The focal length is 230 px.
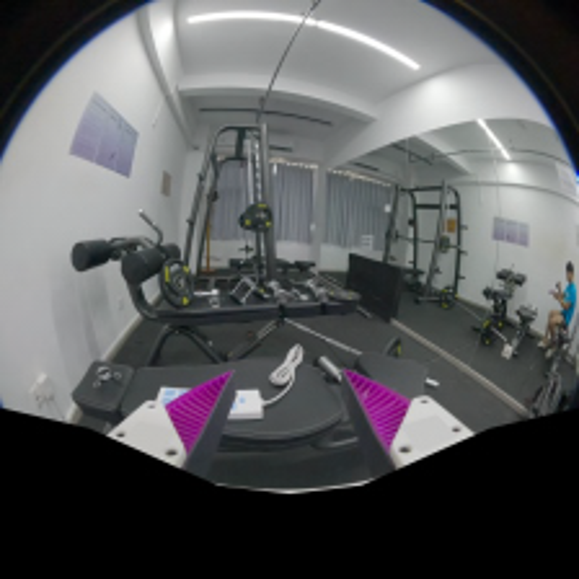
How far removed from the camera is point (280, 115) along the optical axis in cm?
298.6

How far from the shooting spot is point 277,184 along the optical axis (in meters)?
4.479

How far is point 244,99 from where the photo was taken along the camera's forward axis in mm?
2433

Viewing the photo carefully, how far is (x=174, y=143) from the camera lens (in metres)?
2.415

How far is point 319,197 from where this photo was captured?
15.277 ft

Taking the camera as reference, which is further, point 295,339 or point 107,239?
point 295,339

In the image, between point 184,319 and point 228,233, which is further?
point 228,233

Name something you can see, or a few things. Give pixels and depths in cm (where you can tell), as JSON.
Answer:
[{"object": "cable machine", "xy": [246, 208]}, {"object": "black rack", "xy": [440, 246], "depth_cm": 326.2}, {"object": "small white charger block", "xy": [249, 401], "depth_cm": 55.0}, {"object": "weight bench", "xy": [130, 259], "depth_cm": 74.8}]

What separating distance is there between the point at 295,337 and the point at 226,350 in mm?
656

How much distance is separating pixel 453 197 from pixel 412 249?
6.780 ft

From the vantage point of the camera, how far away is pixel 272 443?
46.8 centimetres

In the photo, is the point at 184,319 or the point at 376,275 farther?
the point at 376,275

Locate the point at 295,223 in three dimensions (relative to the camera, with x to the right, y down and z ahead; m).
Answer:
(0.133, -1.426, 4.822)

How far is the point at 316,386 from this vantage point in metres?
0.682

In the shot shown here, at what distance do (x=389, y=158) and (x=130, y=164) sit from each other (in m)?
5.373

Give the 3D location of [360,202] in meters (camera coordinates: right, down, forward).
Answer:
(1.718, -2.085, 5.042)

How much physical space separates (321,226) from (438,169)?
335.7cm

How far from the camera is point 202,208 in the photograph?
3789 mm
